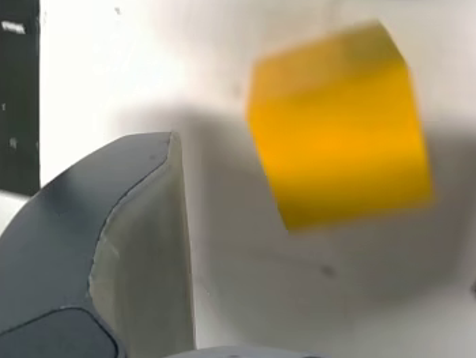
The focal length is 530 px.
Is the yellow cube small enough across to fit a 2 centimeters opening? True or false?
false
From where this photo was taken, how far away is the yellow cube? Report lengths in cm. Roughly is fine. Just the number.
13
